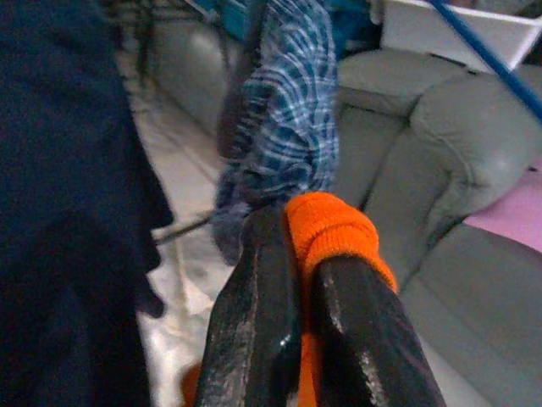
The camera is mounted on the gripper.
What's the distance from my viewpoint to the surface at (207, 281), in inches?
Close to 34.4 inches.
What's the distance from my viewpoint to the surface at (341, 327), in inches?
Close to 2.2 inches.
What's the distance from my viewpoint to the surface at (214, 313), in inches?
Close to 2.6 inches.
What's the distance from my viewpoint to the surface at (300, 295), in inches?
Close to 2.6 inches.
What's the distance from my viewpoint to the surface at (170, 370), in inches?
Close to 28.2 inches.
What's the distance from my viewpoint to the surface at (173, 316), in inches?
Close to 31.3 inches.
